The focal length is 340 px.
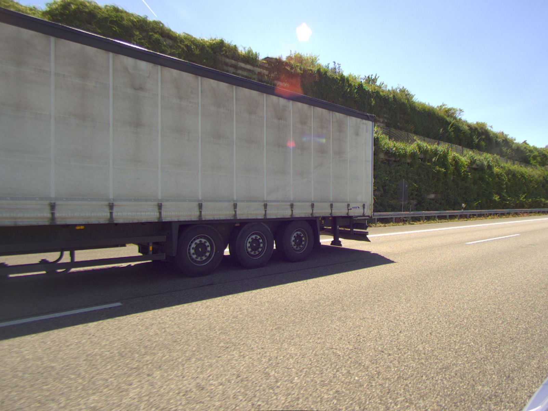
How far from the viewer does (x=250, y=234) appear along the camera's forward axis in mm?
7735

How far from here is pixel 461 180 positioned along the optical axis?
34.6 metres

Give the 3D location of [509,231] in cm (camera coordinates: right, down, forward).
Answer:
(1158, 123, 1617)

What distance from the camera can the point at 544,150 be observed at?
7483cm

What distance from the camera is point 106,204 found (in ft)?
18.7

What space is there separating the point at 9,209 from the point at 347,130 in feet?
24.8

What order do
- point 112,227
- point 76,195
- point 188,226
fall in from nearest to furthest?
1. point 76,195
2. point 112,227
3. point 188,226

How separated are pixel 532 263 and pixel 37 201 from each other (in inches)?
397

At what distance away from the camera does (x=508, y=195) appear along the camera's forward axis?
41583 millimetres

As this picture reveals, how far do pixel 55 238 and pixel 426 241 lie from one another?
37.0 feet

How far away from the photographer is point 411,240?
12.5 metres

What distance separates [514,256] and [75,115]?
10490mm

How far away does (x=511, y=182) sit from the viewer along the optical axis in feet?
145

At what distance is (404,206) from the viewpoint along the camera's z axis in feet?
89.0

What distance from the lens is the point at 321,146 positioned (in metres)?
8.75

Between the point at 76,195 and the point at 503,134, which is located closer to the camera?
the point at 76,195

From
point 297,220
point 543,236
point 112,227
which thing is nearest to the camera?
point 112,227

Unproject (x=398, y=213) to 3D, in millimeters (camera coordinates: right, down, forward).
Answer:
(8138, 516, 21862)

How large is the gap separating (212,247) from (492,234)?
43.7ft

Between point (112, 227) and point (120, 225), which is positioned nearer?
point (120, 225)

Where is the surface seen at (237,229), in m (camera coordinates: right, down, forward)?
(-0.82, 0.53, 7.91)

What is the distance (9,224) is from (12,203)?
46cm

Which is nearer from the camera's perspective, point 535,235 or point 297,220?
point 297,220
